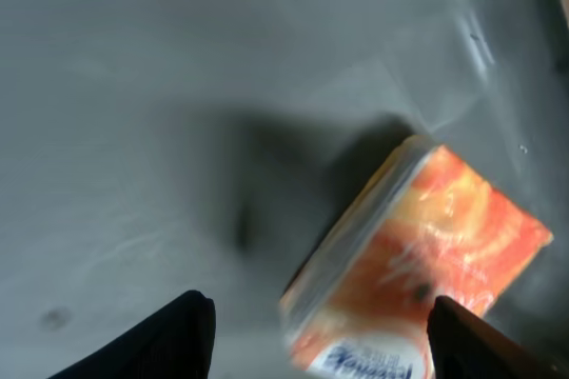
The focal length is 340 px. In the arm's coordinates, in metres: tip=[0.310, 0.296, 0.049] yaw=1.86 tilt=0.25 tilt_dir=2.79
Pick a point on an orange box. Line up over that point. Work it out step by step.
Orange box: at (431, 237)
Spot straight below the gripper: (315, 304)
Error right in the image ≈ 0.035 m
Error up in the image ≈ 0.019 m
Image right, in the arm's axes = (cos(yaw), sin(yaw)) = (cos(1.86), sin(1.86)) = (-0.285, 0.958)
Image up, in the arm's axes = (-sin(yaw), cos(yaw)) = (-0.958, -0.285)
Move = error right × image right + error up × image up = 0.035 × (-0.285, 0.958) + 0.019 × (-0.958, -0.285) = (-0.028, 0.028) m
New position = tip + move = (0.310, 0.296) + (-0.028, 0.028) = (0.282, 0.324) m
Distance to move = √((-0.028)² + 0.028²) = 0.040 m
Already lined up (within 0.02 m)? 0.040 ≥ 0.02, so no
